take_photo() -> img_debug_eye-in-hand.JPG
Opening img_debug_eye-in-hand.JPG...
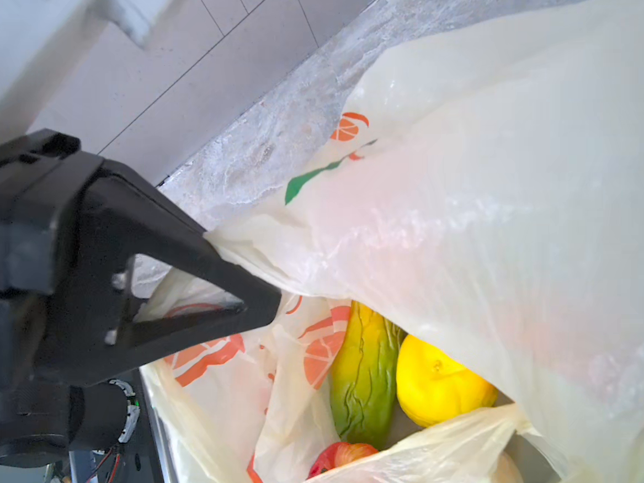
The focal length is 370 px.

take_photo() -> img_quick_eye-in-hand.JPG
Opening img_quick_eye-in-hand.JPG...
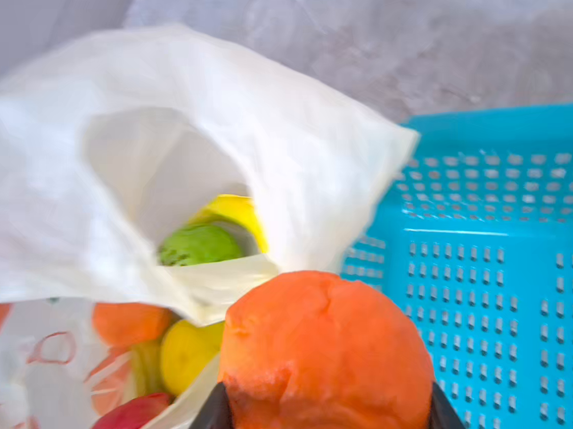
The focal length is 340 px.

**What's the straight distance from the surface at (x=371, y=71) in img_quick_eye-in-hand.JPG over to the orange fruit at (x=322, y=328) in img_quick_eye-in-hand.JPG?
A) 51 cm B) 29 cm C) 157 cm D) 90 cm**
B) 29 cm

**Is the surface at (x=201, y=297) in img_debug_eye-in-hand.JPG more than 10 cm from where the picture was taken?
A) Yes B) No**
A) Yes

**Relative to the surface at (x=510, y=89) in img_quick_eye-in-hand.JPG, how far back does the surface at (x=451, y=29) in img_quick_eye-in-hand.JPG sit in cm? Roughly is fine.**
4 cm

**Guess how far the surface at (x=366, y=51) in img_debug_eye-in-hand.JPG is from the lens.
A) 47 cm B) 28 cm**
A) 47 cm

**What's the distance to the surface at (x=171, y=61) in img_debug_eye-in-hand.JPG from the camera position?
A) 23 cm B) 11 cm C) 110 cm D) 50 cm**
D) 50 cm

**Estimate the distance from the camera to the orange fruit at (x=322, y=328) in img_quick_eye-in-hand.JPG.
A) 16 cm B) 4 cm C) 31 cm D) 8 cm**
D) 8 cm

